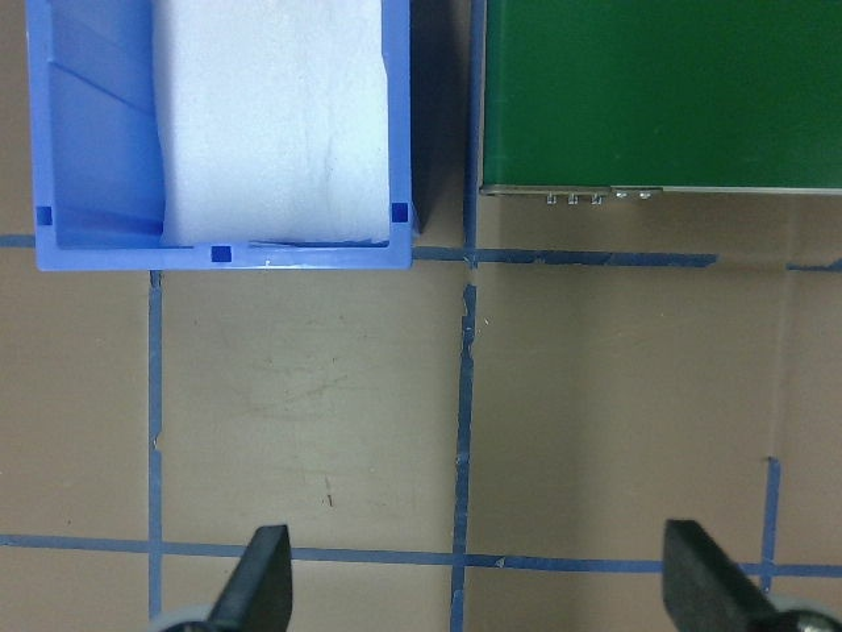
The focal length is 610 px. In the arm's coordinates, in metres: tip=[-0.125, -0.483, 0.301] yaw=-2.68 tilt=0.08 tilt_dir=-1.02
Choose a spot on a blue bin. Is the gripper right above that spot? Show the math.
Blue bin: at (98, 174)
Spot straight below the gripper: (447, 379)
Error right in the image ≈ -0.207 m
Error up in the image ≈ 0.140 m
Image right, in the arm's axes = (cos(yaw), sin(yaw)) = (cos(-2.68), sin(-2.68)) = (-0.895, -0.445)
Image up, in the arm's axes = (-sin(yaw), cos(yaw)) = (0.445, -0.895)
Move = error right × image right + error up × image up = -0.207 × (-0.895, -0.445) + 0.140 × (0.445, -0.895) = (0.248, -0.033) m
Goal = tip + move = (-0.125, -0.483) + (0.248, -0.033) = (0.123, -0.516) m
Distance to move = √(0.248² + (-0.033)²) = 0.250 m
Lined up (within 0.02 m)? 0.250 ≥ 0.02, so no
